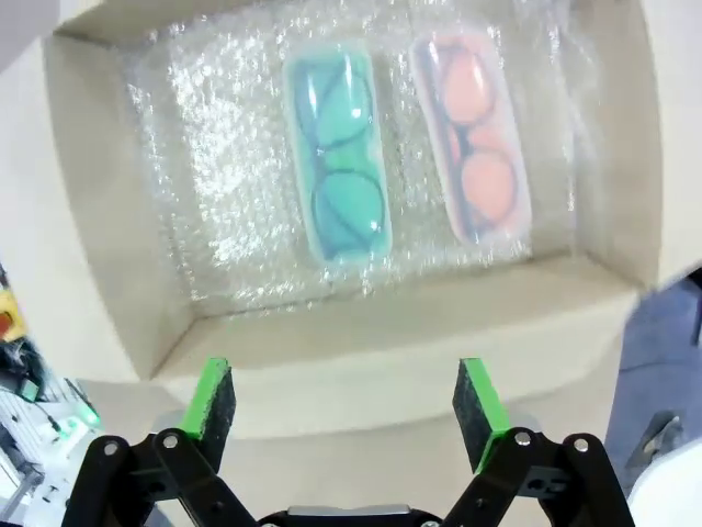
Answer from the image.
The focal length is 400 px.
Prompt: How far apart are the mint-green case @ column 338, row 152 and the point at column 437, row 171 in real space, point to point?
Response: 7.8cm

